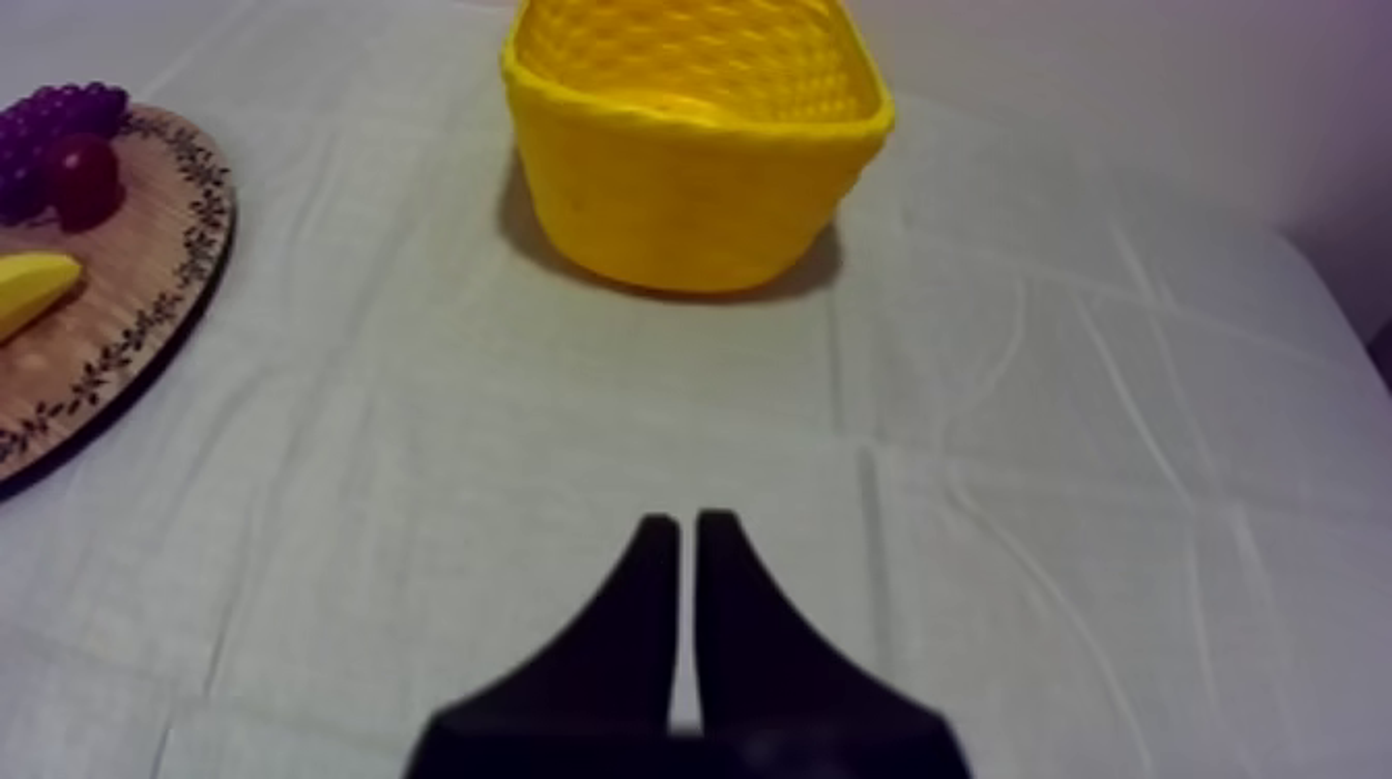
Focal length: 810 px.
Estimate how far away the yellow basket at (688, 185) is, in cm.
35.5
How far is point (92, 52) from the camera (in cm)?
43.7
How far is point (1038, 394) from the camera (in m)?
0.41
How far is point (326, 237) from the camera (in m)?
0.37
